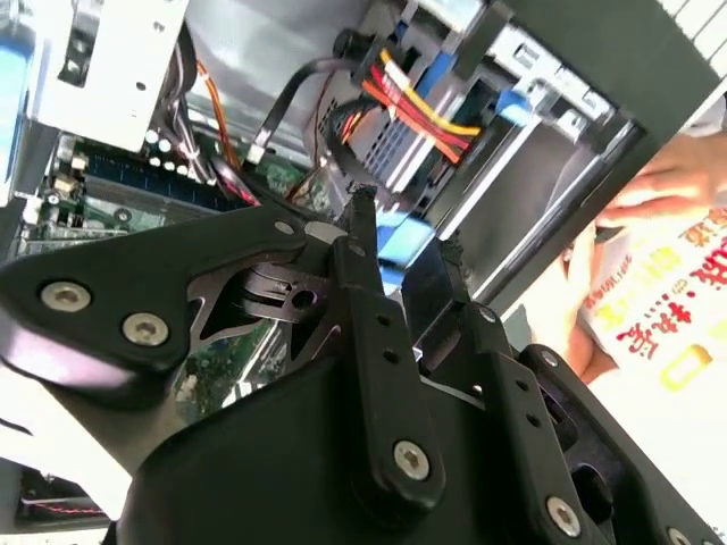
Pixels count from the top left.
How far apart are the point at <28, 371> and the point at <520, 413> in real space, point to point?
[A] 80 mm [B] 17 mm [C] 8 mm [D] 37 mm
A
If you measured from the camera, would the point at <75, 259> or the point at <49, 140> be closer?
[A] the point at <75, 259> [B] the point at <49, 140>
A
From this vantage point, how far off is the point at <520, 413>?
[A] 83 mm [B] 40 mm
A
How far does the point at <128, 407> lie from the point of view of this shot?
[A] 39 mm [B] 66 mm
B
